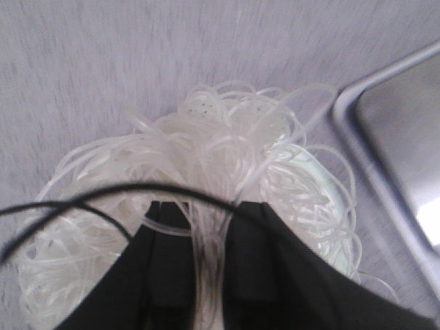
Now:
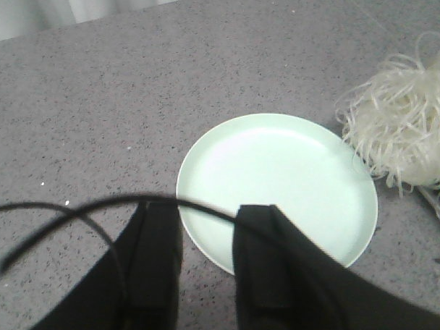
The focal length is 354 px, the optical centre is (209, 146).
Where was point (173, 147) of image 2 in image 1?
hidden
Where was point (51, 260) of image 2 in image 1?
out of view
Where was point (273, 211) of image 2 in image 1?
on the gripper
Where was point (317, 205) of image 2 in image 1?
hidden
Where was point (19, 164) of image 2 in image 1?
out of view
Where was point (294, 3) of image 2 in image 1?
out of view
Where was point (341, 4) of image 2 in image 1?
out of view
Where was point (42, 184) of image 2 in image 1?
out of view
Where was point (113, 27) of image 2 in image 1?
out of view
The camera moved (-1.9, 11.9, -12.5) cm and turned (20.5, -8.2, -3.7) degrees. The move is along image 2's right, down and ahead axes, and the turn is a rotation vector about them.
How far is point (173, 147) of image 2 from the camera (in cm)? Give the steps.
Match in image 1: hidden, so can't triangulate
Depth by eye ≈ 38.9 cm
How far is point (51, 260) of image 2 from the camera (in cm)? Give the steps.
Match in image 1: out of view, so can't triangulate
Depth by eye ≈ 31.9 cm
